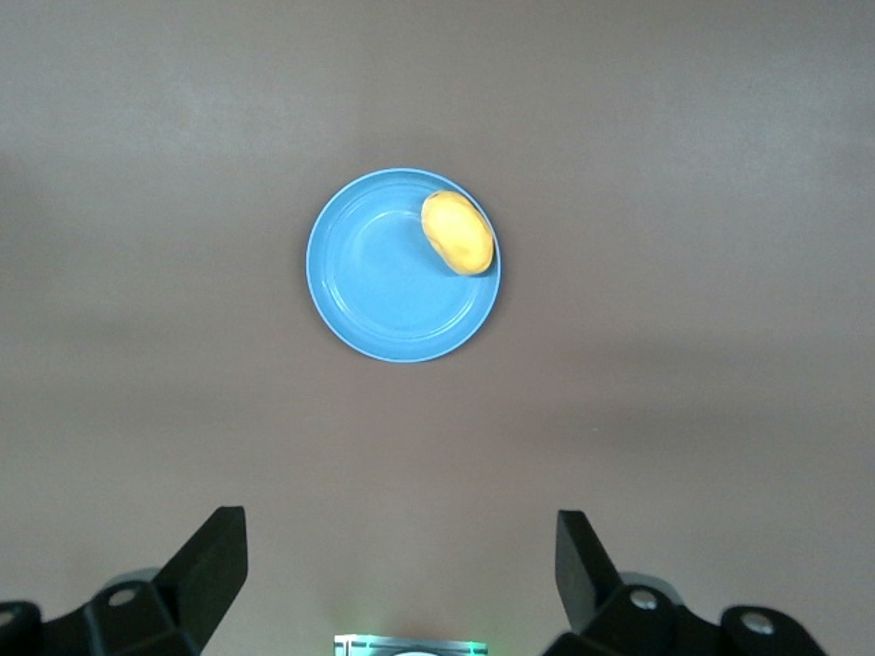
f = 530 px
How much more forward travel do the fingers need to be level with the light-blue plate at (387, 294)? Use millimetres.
412 millimetres
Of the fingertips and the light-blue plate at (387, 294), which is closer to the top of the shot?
the light-blue plate at (387, 294)
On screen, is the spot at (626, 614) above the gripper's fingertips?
no
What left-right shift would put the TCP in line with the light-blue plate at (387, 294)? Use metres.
left 0.04 metres
